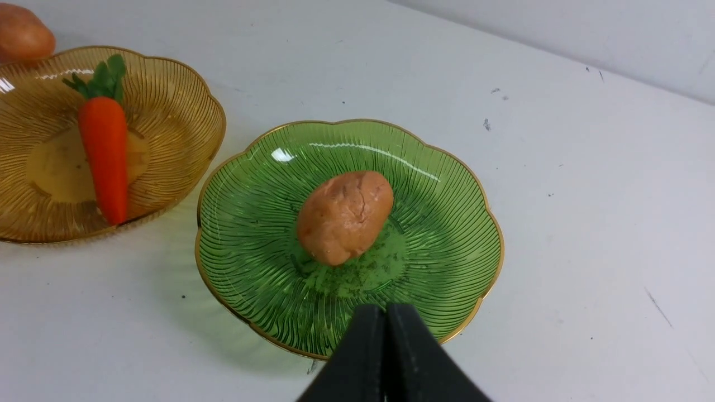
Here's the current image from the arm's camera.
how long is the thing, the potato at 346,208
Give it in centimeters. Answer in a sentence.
It's about 8.8 cm long.
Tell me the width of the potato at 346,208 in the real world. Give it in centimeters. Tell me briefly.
About 6.2 cm, judging by the image.
